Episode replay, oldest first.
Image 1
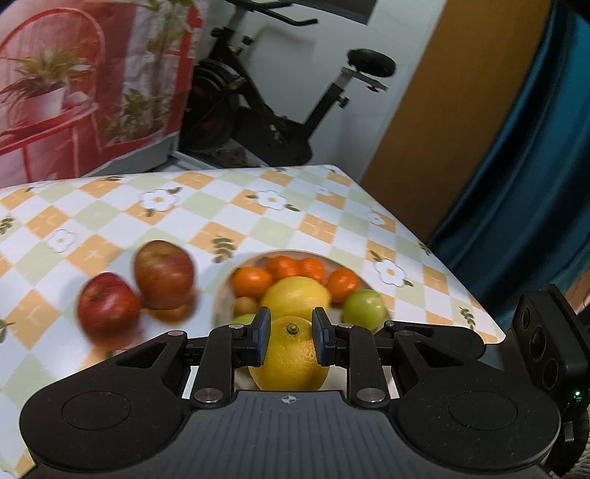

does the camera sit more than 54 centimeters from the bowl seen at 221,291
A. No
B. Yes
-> A. No
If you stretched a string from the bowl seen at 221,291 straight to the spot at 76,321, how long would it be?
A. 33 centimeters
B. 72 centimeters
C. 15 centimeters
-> C. 15 centimeters
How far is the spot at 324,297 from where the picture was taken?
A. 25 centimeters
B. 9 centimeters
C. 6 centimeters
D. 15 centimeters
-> A. 25 centimeters
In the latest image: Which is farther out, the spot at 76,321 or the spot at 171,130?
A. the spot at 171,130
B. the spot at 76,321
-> A. the spot at 171,130
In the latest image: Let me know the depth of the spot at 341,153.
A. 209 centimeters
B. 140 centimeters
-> B. 140 centimeters
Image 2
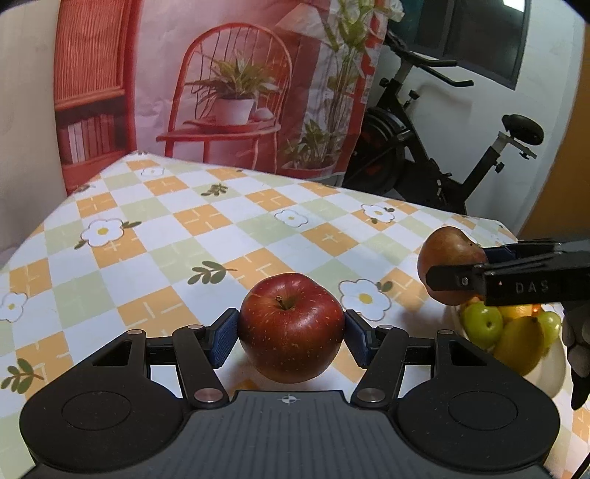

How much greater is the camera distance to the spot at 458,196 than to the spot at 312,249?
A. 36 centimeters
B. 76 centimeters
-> B. 76 centimeters
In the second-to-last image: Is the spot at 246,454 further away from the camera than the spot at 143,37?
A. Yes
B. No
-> B. No
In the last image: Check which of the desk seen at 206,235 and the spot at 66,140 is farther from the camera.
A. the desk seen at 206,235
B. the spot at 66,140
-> B. the spot at 66,140
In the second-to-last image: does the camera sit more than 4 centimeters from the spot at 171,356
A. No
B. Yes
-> B. Yes
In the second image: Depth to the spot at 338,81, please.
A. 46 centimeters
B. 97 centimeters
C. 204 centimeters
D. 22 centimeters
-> B. 97 centimeters
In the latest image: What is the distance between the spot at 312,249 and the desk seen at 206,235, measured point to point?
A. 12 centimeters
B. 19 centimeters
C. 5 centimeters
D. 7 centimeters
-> A. 12 centimeters
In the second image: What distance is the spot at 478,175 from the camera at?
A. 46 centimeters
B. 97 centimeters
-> B. 97 centimeters
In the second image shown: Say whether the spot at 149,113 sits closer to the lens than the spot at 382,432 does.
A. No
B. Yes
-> A. No
